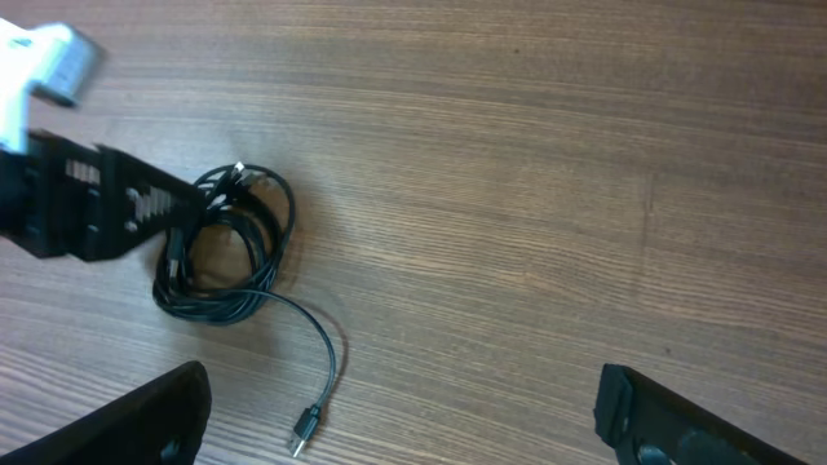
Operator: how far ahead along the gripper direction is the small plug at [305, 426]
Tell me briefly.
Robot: About 13.2 cm along the axis.
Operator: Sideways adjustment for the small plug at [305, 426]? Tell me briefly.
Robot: From here, 7.2 cm left.
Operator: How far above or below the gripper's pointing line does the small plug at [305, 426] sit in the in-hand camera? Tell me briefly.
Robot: Approximately 17.0 cm down.
